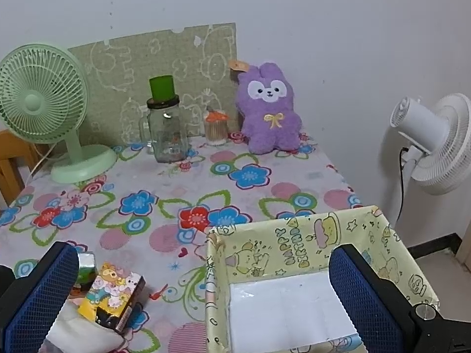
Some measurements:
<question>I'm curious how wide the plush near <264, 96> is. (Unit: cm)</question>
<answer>About 12 cm.</answer>
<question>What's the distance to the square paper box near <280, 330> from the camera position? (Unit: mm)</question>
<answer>About 279 mm.</answer>
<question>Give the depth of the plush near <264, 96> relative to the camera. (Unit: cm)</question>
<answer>About 66 cm.</answer>
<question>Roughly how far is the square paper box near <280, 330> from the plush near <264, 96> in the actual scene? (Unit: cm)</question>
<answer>About 50 cm.</answer>
